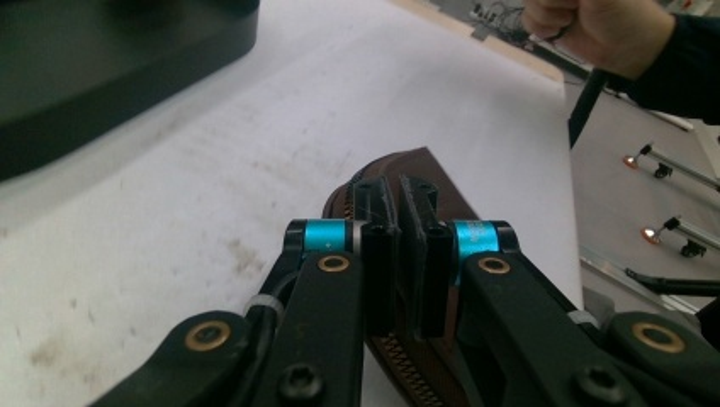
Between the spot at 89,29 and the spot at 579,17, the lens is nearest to the spot at 89,29.
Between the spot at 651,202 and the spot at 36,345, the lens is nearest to the spot at 36,345.
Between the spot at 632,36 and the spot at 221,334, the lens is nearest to the spot at 221,334.
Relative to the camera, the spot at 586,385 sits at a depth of 4.6cm.
